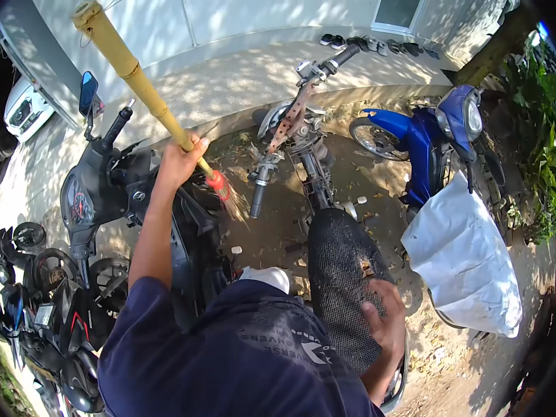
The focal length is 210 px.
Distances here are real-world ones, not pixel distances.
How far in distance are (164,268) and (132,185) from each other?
38.4cm

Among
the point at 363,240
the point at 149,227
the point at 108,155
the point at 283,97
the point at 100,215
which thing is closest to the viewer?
the point at 149,227

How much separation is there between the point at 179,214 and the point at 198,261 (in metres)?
0.238

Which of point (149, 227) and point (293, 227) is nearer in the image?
point (149, 227)

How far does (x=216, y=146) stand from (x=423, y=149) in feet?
4.629

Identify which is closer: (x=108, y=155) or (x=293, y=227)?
(x=108, y=155)

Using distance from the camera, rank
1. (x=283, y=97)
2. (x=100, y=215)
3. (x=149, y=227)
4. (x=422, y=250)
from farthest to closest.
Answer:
(x=283, y=97), (x=422, y=250), (x=100, y=215), (x=149, y=227)

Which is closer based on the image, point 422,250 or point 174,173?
point 174,173

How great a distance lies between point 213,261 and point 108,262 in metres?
0.809

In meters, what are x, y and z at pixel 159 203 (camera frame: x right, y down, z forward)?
(-0.194, -0.008, 0.313)

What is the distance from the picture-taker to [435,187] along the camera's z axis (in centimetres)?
97.6

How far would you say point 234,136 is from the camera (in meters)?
1.558

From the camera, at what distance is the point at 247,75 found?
4.506ft

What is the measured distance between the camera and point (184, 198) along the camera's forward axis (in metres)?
0.837

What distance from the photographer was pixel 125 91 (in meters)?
1.351

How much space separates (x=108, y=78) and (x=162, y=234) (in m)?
1.919

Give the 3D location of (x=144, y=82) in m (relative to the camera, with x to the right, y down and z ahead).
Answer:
(-0.126, -0.121, 0.148)

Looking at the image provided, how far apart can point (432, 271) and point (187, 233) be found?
1.322 meters

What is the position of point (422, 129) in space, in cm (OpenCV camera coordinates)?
(80.1, -42.4, 92.1)

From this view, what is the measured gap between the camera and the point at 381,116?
107.2 centimetres

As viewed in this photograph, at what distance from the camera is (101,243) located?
1.268m

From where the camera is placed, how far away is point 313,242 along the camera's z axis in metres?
0.776

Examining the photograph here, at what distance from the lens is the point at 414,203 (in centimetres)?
114.4
